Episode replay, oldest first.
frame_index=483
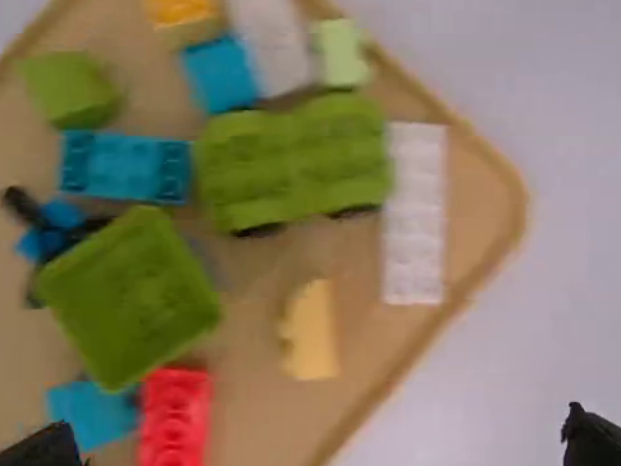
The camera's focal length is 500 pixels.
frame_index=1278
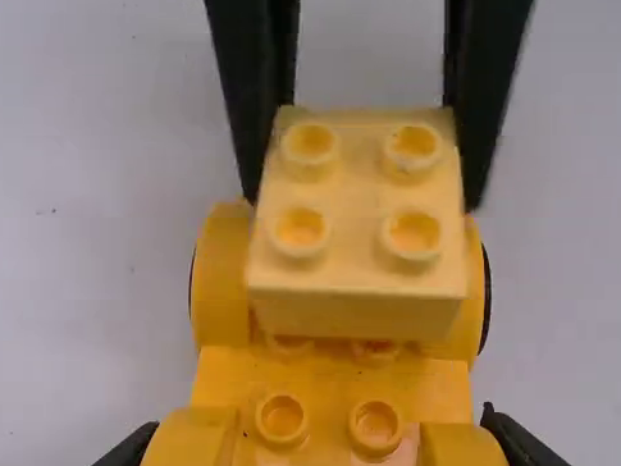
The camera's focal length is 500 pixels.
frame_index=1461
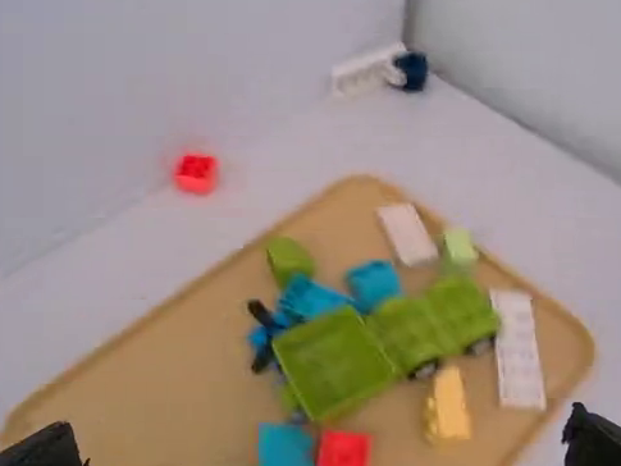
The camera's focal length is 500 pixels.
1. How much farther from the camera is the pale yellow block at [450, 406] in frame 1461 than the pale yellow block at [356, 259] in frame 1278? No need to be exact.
25 centimetres.
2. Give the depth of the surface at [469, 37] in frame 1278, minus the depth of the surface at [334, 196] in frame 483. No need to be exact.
-17 centimetres.
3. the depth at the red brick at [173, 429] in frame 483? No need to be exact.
Approx. 25 centimetres.
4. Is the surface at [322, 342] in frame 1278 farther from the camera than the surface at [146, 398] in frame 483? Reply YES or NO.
NO.
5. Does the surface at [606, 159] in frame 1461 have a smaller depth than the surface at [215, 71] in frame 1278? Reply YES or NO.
NO.
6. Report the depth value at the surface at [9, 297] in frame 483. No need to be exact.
Approx. 27 centimetres.
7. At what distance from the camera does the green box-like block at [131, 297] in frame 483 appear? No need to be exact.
Approx. 24 centimetres.
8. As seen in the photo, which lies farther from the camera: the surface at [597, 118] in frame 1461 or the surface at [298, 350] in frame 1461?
The surface at [597, 118] in frame 1461.
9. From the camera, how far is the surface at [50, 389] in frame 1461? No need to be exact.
Approx. 36 centimetres.
